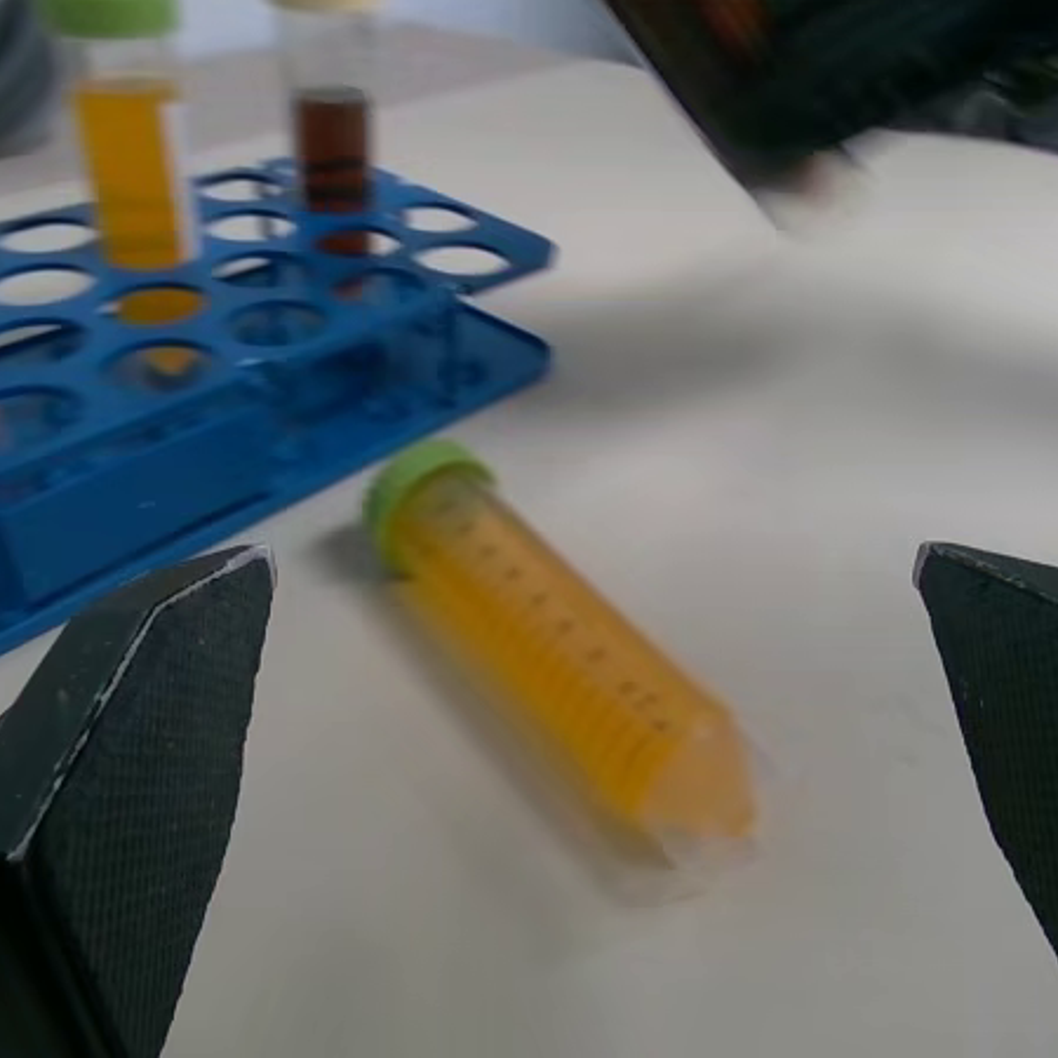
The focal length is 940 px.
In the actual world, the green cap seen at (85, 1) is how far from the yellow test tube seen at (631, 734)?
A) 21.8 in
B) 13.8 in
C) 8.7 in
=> C
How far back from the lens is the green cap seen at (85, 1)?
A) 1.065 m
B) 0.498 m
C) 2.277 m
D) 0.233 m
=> D
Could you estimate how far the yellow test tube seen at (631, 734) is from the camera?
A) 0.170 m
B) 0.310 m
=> A
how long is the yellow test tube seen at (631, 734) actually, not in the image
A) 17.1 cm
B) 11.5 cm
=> B
